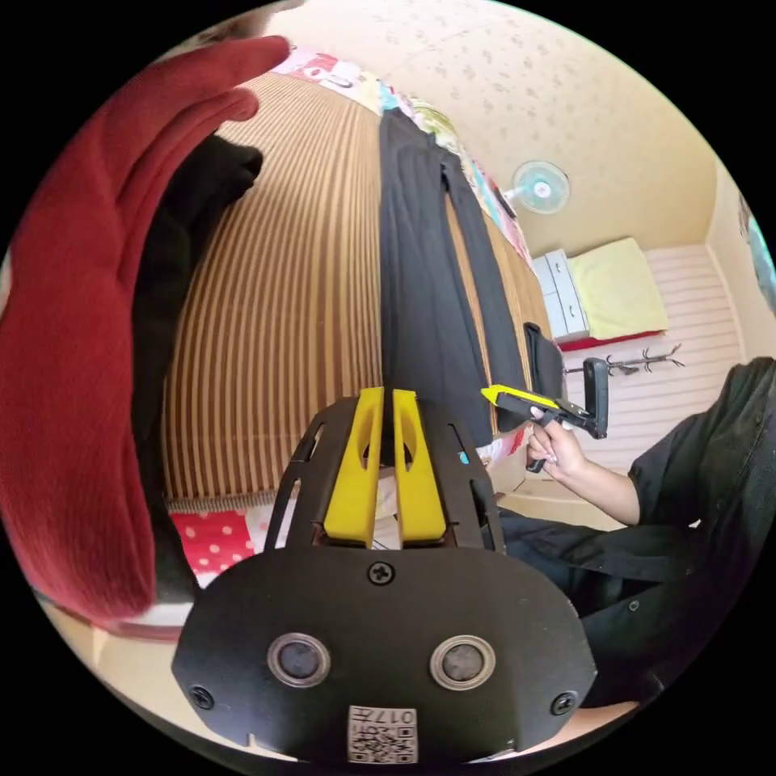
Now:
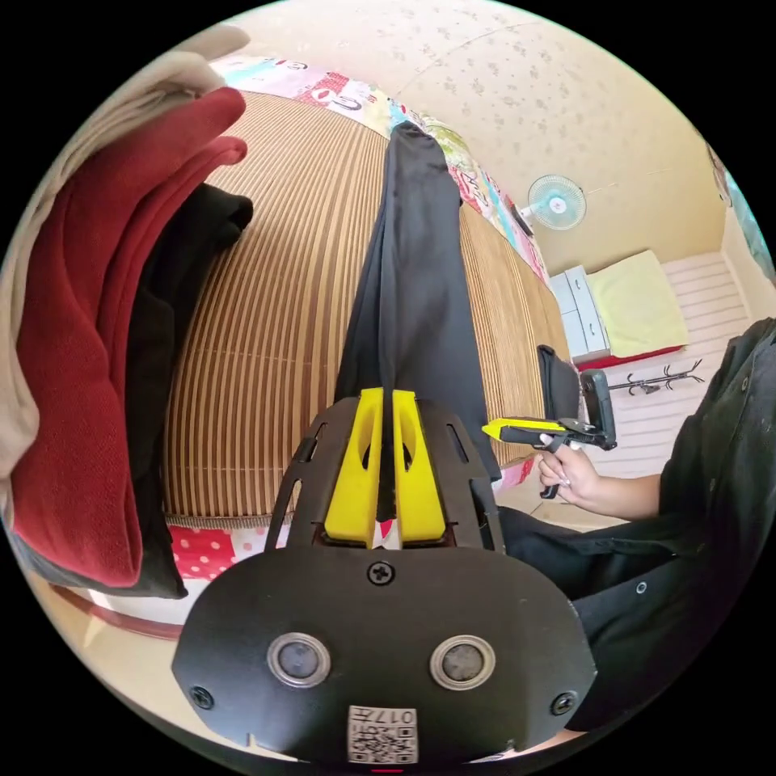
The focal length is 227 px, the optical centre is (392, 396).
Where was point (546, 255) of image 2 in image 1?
[528, 238]
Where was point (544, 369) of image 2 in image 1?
[530, 345]
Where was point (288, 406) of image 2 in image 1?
[303, 366]
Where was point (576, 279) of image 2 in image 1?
[557, 262]
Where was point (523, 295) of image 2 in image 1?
[509, 273]
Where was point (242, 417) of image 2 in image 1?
[252, 377]
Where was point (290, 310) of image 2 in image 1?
[301, 268]
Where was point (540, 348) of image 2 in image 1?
[526, 326]
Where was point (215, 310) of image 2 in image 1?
[221, 264]
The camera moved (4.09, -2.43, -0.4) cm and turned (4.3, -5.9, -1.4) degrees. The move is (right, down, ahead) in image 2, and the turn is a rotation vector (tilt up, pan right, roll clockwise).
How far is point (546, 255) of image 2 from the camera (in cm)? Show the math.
Match in image 1: (528, 238)
Lens distortion: too large to triangulate
Estimated depth ≈ 151.1 cm
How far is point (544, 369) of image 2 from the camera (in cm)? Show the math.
Match in image 1: (530, 345)
Lens distortion: too large to triangulate
Estimated depth ≈ 61.8 cm
